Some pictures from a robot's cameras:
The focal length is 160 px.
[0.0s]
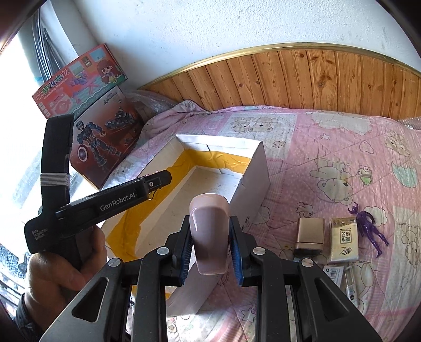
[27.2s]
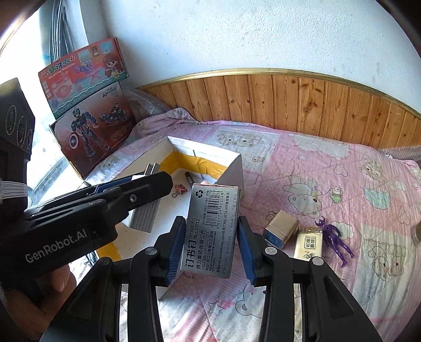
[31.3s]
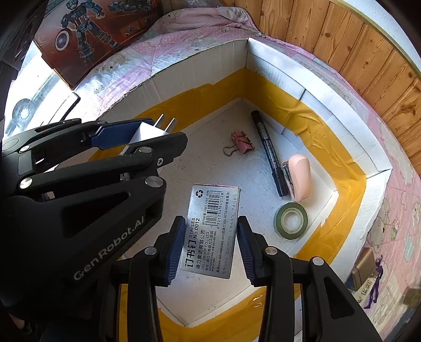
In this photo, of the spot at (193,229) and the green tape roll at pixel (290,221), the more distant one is the green tape roll at pixel (290,221).
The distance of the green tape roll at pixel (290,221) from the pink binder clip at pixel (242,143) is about 12.0cm.
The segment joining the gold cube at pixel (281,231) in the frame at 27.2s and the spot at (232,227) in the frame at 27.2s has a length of 21.0cm.
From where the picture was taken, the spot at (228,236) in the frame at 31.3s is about 10.0cm away.
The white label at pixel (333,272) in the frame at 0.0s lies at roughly 18.1cm from the camera.
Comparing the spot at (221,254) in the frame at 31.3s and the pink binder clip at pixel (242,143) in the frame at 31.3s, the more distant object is the pink binder clip at pixel (242,143) in the frame at 31.3s.
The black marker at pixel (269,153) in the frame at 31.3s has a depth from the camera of 21.0cm.
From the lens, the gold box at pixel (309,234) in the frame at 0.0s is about 20.3cm away.
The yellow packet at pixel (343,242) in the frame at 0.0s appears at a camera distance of 18.3cm.
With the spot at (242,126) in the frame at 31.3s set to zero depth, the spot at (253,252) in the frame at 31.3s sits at -15.4cm.
